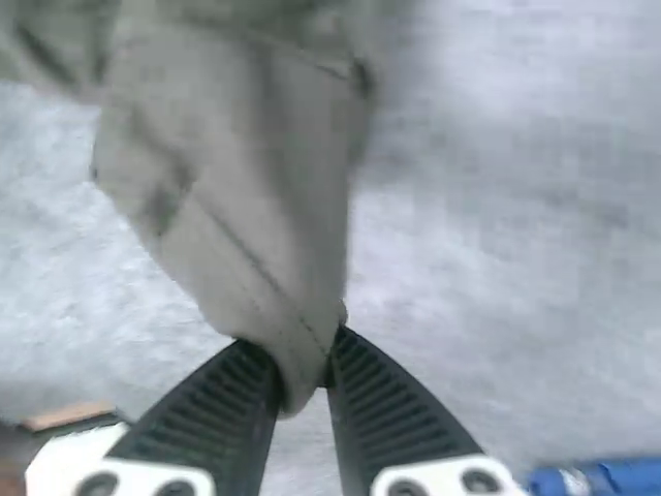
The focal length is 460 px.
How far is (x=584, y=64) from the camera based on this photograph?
17.3 centimetres

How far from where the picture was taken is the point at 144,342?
0.24 metres

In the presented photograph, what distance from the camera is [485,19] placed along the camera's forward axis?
16.7 cm

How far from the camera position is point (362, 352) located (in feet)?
0.39

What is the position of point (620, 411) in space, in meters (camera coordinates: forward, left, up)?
(0.250, -0.150, -0.088)

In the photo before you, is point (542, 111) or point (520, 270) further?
point (520, 270)

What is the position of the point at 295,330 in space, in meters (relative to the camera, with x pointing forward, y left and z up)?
(0.121, 0.012, -0.021)

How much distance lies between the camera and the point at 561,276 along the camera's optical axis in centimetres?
21.4

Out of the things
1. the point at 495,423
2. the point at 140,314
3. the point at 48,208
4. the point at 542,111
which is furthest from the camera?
the point at 495,423

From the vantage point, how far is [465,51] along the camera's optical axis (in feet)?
0.56

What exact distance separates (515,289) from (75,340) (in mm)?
220

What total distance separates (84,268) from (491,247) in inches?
7.42

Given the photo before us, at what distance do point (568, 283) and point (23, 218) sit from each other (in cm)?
24.9

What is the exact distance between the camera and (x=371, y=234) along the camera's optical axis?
0.682 ft

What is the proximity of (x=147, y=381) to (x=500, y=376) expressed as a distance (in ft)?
0.61

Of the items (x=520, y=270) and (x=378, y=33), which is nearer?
(x=378, y=33)

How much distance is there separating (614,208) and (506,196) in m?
0.05

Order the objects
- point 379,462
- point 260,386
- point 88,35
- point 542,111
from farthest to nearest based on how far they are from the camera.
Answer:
1. point 542,111
2. point 88,35
3. point 260,386
4. point 379,462

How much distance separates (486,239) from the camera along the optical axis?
20.7 cm

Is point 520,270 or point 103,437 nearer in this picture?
point 520,270

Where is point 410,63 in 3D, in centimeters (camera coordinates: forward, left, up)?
(17.4, -2.6, 6.9)

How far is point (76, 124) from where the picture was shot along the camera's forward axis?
0.620 feet

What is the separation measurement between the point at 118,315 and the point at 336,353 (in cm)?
15.7
